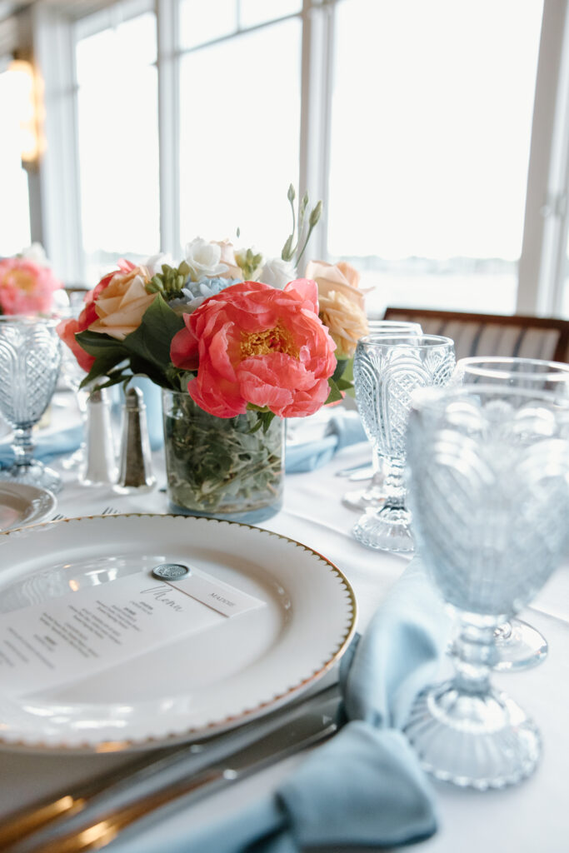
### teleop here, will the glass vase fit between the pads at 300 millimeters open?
Yep

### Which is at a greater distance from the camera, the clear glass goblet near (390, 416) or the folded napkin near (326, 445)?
I think the folded napkin.

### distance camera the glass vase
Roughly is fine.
It's 842 millimeters away.

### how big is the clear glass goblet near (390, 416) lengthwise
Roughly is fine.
My estimate is 188 millimeters.

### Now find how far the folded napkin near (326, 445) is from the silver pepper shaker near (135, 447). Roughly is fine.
Looks like 230 millimeters.

